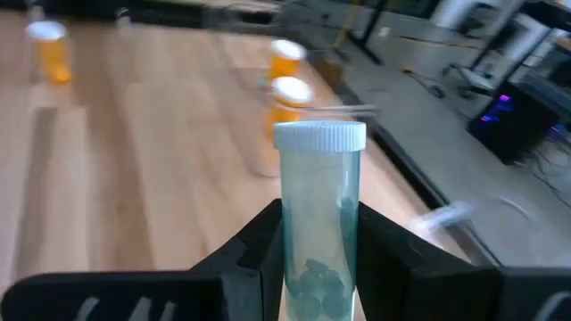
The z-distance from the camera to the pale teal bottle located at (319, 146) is eight centimetres.
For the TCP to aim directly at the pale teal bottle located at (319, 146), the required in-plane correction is zero centimetres to the left and three centimetres up.
